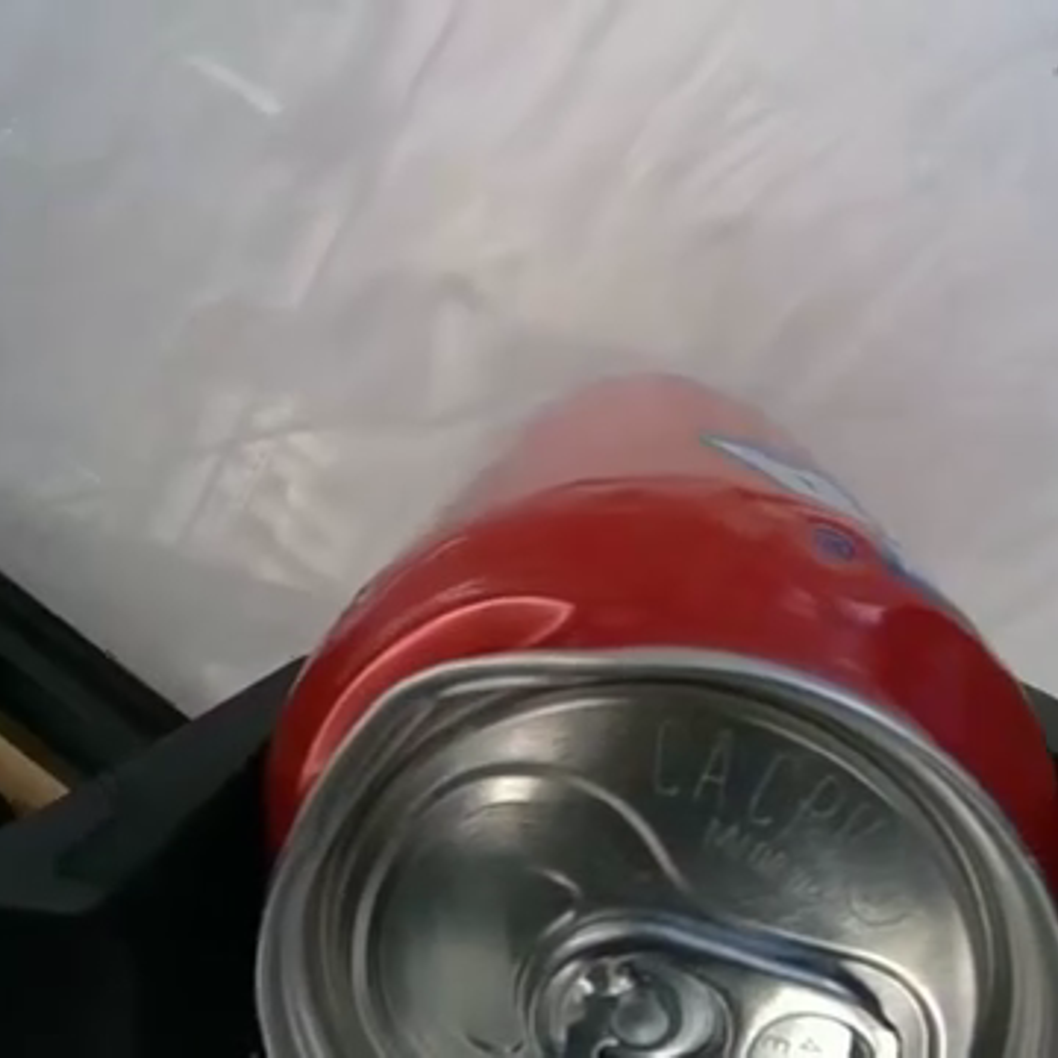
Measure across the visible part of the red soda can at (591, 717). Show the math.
Real size ≈ 5.7 cm
Endpoints: (283, 717), (1033, 717)
Size in pixels = 1033 - 283 = 750 px
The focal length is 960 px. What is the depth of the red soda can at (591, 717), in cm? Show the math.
Depth = focal length × real size / size in pixels = 960 × 5.7 / 750 = 7.3 cm
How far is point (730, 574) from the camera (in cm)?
6.8
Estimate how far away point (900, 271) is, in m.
0.169
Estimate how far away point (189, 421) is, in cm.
21.2
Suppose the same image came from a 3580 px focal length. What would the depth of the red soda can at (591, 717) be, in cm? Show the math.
Depth = focal length × real size / size in pixels = 3580 × 5.7 / 750 = 27.2 cm
